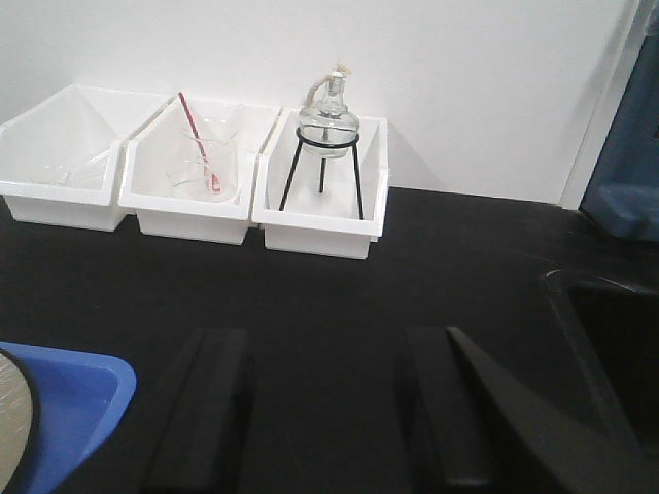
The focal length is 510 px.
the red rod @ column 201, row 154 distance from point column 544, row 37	19.6 in.
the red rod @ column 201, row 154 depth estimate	29.2 in.
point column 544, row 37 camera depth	26.9 in.
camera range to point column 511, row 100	28.8 in.
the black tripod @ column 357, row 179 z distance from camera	25.8 in.
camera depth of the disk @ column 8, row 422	14.6 in.
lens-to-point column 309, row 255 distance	25.3 in.
